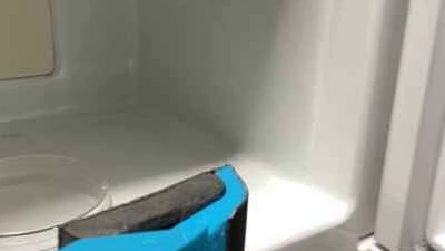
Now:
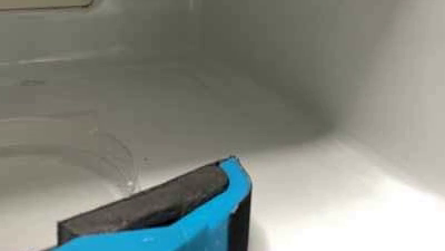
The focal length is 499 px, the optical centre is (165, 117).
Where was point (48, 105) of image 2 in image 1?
[30, 149]
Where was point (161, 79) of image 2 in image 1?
[113, 124]
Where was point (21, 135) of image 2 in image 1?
[20, 168]
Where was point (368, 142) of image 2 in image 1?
[259, 154]
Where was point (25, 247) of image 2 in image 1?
[39, 234]
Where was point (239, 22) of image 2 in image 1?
[168, 78]
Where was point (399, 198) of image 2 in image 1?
[278, 186]
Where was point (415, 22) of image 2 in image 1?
[275, 74]
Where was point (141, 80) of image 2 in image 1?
[98, 126]
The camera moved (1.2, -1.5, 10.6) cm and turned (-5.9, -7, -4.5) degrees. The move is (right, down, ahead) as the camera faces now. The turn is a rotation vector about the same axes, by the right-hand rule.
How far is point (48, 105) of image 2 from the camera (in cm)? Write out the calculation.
In image 1: (30, 149)
Lens distortion: small
With the camera's turn undone = (30, 149) rotated by (5.9, 7, 4.5) degrees = (94, 89)
Parallax in x = 94 - 48 = 46 px
Pixels from centre = 94 - 165 = -71 px
Depth = (focal length * move right - pixels from centre * move ahead) / parallax = (499 * 1.2 - (-71) * 10.6) / 46 = (598.8 - (-752.6)) / 46 = 1351.4 / 46 = 29.4 cm
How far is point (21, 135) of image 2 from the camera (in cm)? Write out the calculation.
In image 1: (20, 168)
Lens distortion: small
With the camera's turn undone = (20, 168) rotated by (5.9, 7, 4.5) degrees = (83, 107)
Parallax in x = 83 - 21 = 62 px
Pixels from centre = 83 - 165 = -82 px
Depth = (focal length * move right - pixels from centre * move ahead) / parallax = (499 * 1.2 - (-82) * 10.6) / 62 = (598.8 - (-869.2)) / 62 = 1468 / 62 = 23.7 cm
